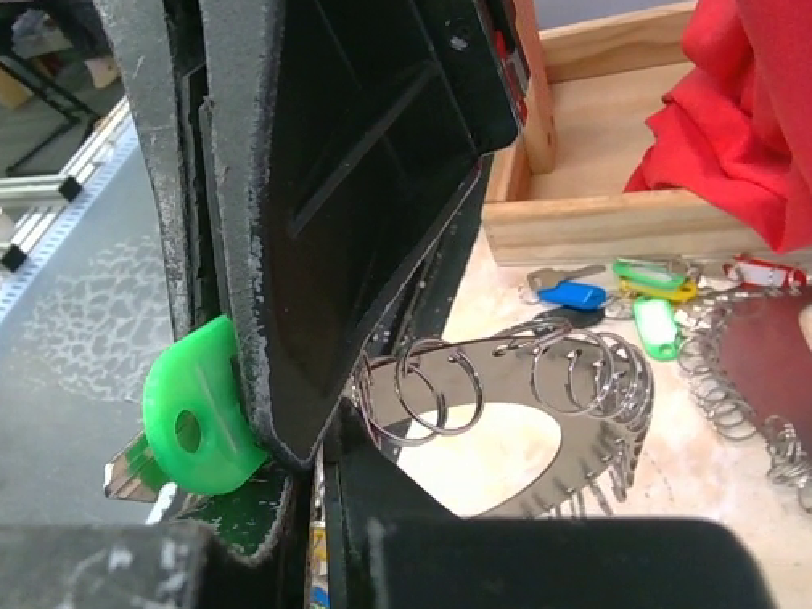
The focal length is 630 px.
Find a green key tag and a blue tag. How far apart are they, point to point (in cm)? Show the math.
Green key tag: pixel (201, 439), depth ≈ 8.5 cm
Blue tag: pixel (576, 294), depth ≈ 43.5 cm
Gap in the image plane ≈ 18.4 cm
Depth gap = 43.5 - 8.5 = 35.0 cm
Distance = √(gap in the image plane² + depth gap²) = √(18.4² + 35.0²) = 39.5 cm
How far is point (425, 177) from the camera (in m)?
0.133
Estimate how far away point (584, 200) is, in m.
0.422
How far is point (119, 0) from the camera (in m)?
0.103
